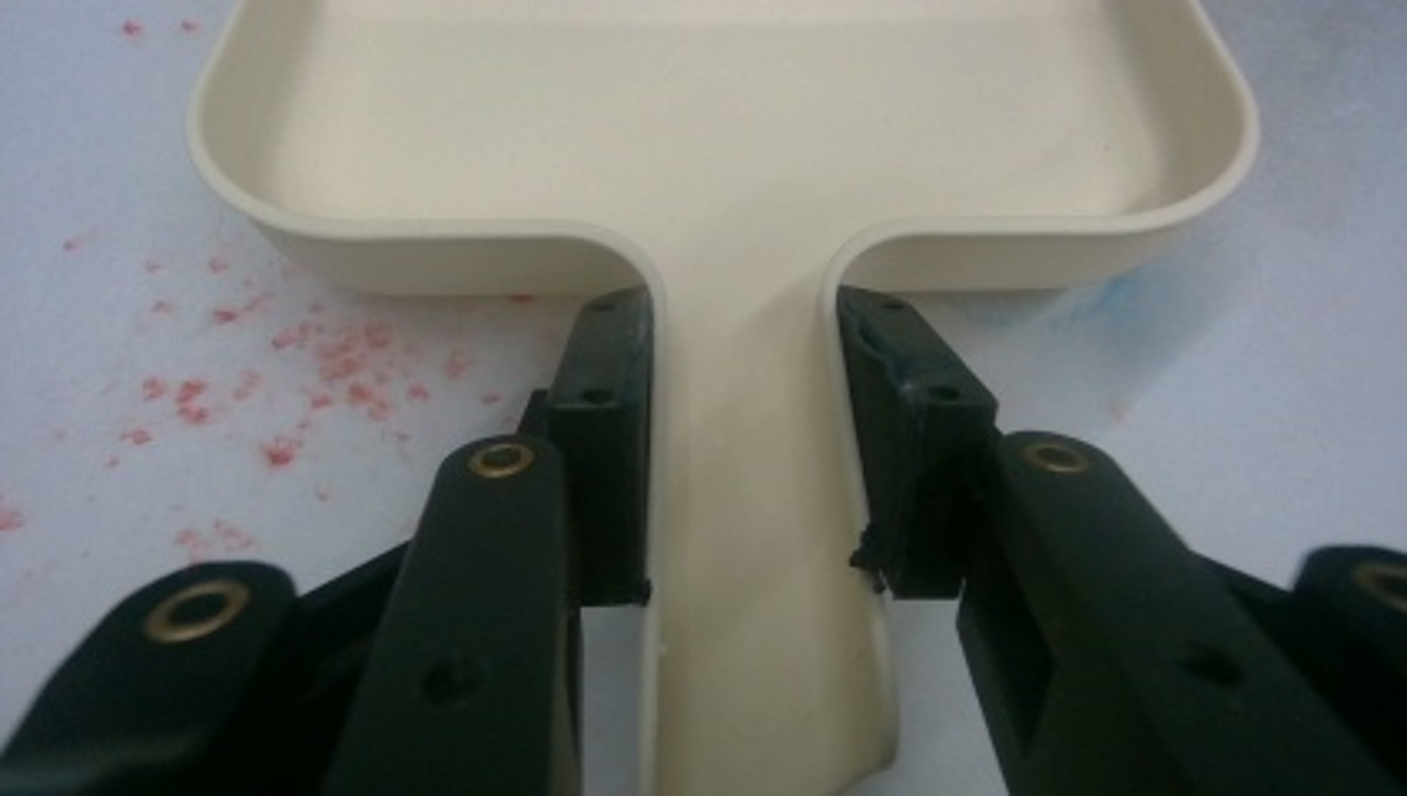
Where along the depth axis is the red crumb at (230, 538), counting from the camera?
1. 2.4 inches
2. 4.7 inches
2. 4.7 inches

